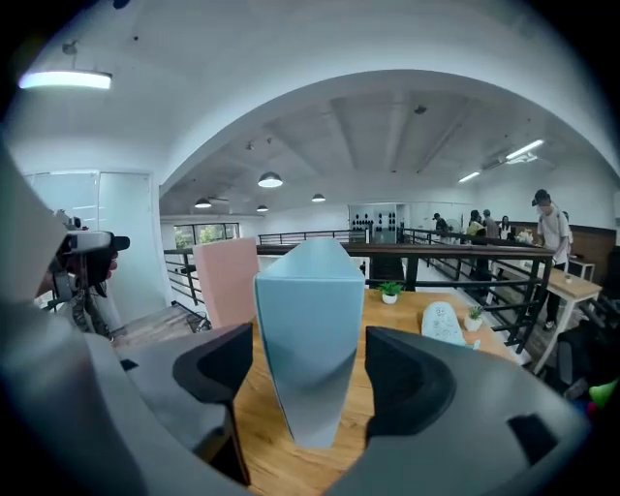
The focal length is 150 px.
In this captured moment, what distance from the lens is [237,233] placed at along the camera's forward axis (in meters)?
7.434

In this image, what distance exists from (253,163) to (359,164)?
3826 millimetres

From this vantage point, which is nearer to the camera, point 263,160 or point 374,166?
point 263,160

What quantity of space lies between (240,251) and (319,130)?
3913 millimetres

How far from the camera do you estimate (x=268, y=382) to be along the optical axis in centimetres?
27.5

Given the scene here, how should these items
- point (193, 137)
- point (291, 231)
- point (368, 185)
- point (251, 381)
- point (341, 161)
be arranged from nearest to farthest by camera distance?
point (251, 381) < point (193, 137) < point (341, 161) < point (368, 185) < point (291, 231)

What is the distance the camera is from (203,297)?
38.3cm

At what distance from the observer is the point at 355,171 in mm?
5574

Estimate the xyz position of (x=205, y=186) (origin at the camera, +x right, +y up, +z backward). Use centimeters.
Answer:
(-398.9, 264.8, -468.2)

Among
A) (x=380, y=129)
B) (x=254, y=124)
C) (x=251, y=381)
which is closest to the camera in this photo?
(x=251, y=381)

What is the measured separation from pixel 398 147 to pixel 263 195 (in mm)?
6105

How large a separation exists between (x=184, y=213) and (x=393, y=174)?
825.1cm

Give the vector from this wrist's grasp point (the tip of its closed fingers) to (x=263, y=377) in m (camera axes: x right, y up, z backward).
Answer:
(-0.103, -0.247, -0.182)

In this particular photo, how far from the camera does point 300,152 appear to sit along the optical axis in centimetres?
388.3

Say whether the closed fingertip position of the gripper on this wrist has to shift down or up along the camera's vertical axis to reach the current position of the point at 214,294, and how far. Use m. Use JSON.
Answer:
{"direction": "down", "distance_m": 0.063}

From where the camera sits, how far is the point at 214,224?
5859 millimetres

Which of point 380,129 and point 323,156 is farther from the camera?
point 323,156

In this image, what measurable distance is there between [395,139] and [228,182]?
5.790 m

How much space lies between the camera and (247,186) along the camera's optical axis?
18.527 feet

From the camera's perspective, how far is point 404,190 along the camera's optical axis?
5.142 metres

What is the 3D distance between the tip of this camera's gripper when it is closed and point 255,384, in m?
0.321

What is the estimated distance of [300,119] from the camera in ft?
8.169

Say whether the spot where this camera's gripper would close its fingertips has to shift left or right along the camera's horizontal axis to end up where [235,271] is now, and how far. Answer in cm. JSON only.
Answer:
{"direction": "left", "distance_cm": 24.3}

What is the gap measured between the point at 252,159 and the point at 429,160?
561.2cm

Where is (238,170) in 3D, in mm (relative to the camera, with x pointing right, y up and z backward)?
(-2339, 2831, -4213)

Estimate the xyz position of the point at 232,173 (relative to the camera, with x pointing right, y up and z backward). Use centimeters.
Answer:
(-265.1, 279.2, -433.4)
